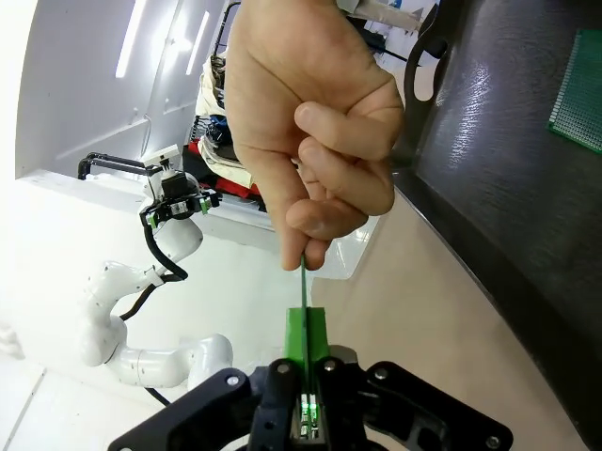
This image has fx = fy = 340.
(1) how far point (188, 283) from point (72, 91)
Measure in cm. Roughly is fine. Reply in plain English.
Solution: The distance of point (188, 283) from point (72, 91) is about 168 cm.
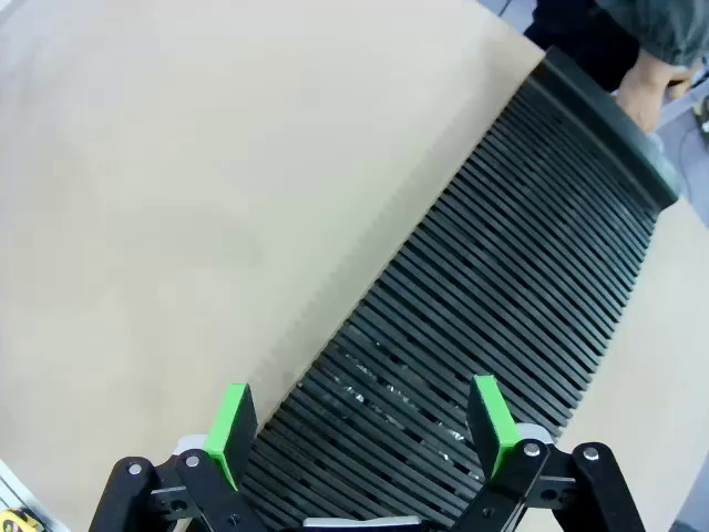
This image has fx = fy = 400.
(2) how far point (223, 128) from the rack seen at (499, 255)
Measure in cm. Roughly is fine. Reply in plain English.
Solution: The distance of point (223, 128) from the rack seen at (499, 255) is about 21 cm.
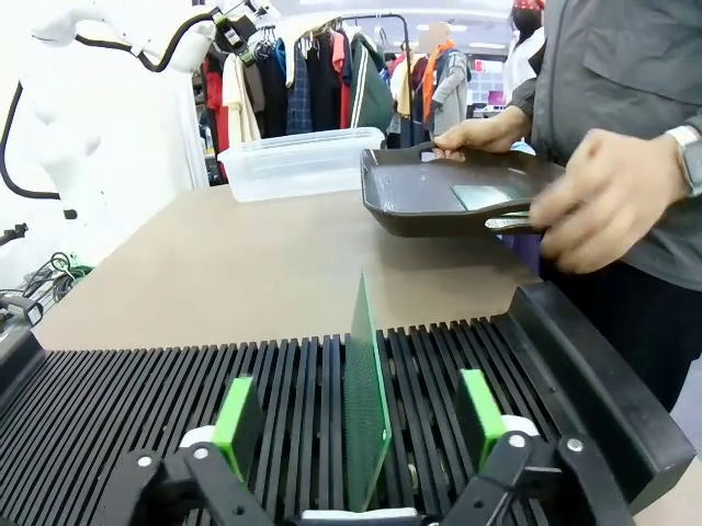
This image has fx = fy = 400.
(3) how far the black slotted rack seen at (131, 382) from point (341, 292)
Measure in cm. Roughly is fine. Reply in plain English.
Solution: The distance of the black slotted rack seen at (131, 382) from point (341, 292) is about 22 cm.
